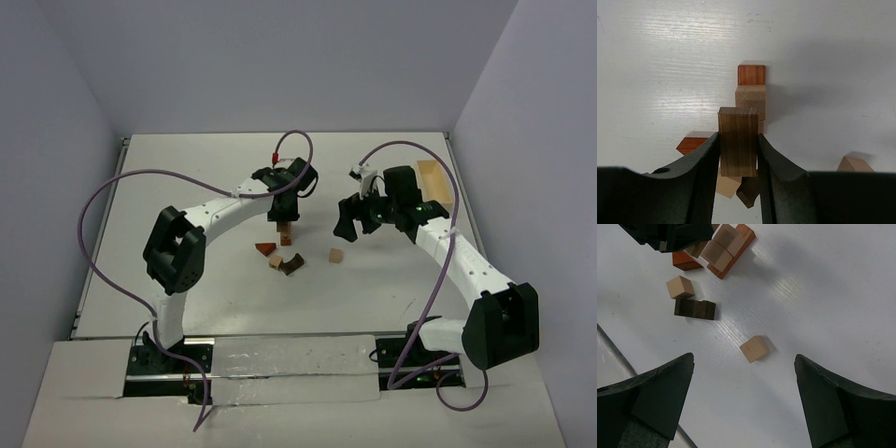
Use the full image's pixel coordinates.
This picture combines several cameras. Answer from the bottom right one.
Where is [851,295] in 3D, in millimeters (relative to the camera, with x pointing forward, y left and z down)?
(256, -142, -55)

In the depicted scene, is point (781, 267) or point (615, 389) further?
point (781, 267)

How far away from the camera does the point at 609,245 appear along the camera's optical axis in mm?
378

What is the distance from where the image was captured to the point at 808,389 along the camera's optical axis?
0.11m

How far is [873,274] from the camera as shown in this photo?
248mm

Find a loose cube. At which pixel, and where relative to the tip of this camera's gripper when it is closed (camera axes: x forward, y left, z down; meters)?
(755,349), offset (0.117, -0.012, 0.002)

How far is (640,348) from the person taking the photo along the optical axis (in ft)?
1.19

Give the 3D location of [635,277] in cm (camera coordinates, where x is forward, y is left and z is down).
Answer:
(36.1, 22.8, -11.5)

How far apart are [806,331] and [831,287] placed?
0.238 feet

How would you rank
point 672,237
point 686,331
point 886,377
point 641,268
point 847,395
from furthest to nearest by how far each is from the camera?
point 641,268, point 686,331, point 886,377, point 672,237, point 847,395

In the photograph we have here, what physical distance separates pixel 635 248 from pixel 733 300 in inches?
9.34

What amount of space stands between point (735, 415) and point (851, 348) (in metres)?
0.21

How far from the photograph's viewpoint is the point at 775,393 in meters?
0.29

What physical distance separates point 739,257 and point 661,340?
0.21 metres

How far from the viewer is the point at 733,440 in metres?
0.31

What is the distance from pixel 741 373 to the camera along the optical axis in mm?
304

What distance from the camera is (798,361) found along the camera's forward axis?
13.6 cm
